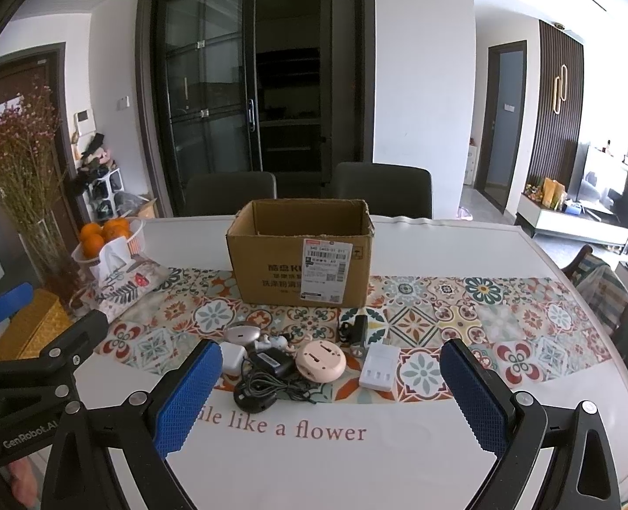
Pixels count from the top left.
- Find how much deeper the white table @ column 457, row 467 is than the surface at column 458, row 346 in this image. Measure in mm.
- roughly 130 mm
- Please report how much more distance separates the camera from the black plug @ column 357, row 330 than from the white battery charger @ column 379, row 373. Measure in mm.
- roughly 58 mm
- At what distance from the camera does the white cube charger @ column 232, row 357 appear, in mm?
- roughly 365 mm
